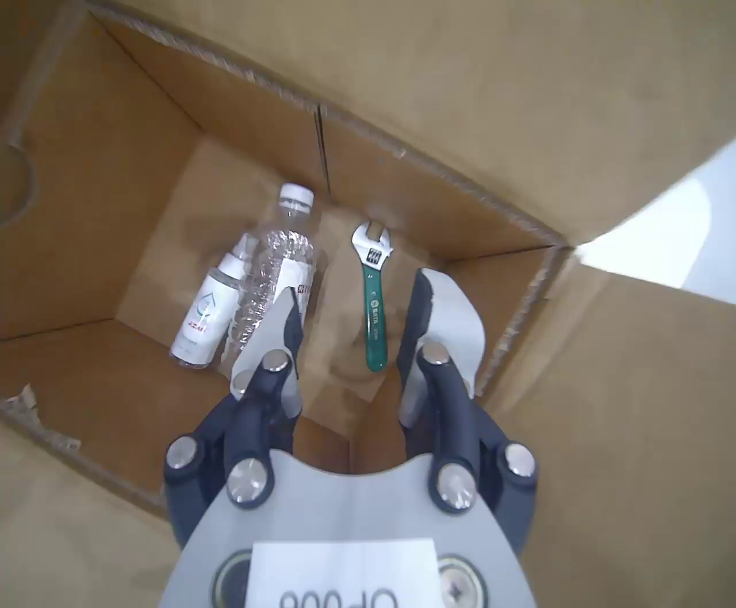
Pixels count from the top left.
- How do the wrench at (372, 300) and the spot at (425, 235) compare, which is closer to the camera?
- The spot at (425, 235)
- I need the depth offset of the spot at (162, 312) relative to the spot at (94, 521), please.
- Approximately 0.148 meters
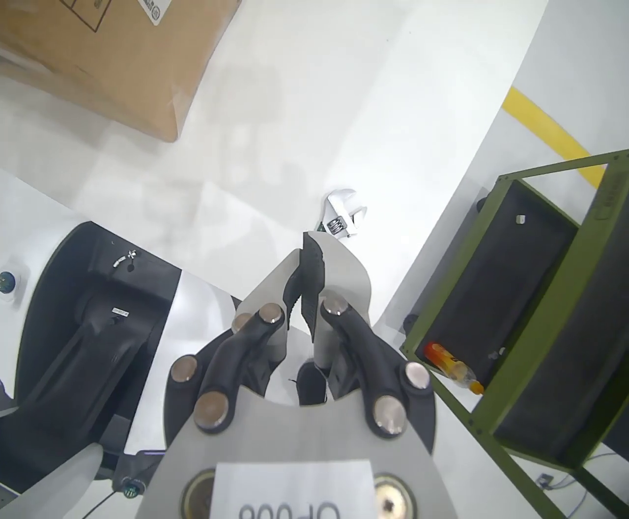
- How do the wrench at (341, 216) and the spot at (101, 356) compare, which is closer to the camera?
- The wrench at (341, 216)
- I need the depth offset of the spot at (173, 289) relative to the spot at (293, 60), please.
- Approximately 0.401 meters
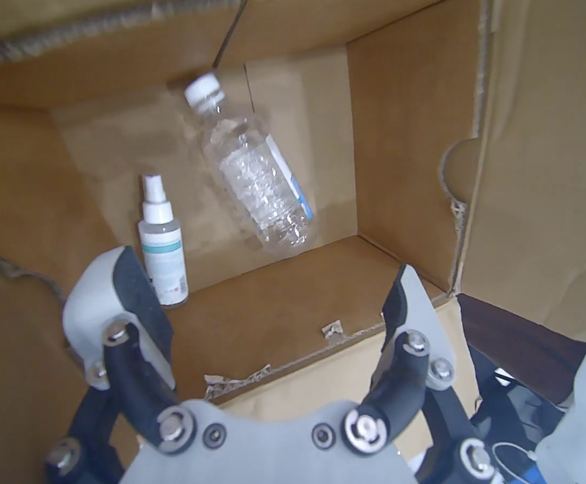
- How do the small spray bottle at (163, 236) and the spot at (337, 171) compare, which is closer to the camera?
- The small spray bottle at (163, 236)
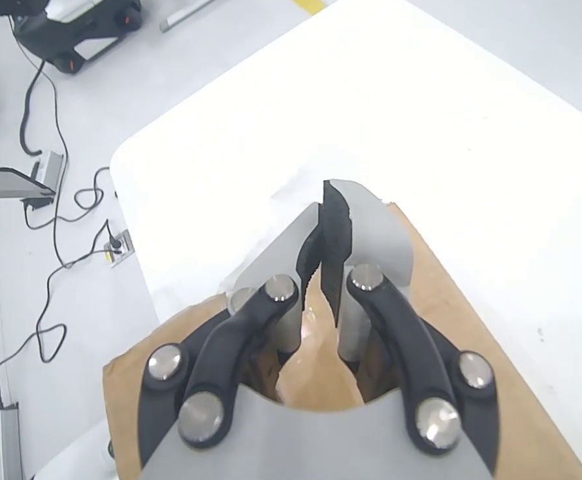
- How do the box at (508, 396) and the spot at (268, 168) compare, which is closer to the camera?
- The box at (508, 396)
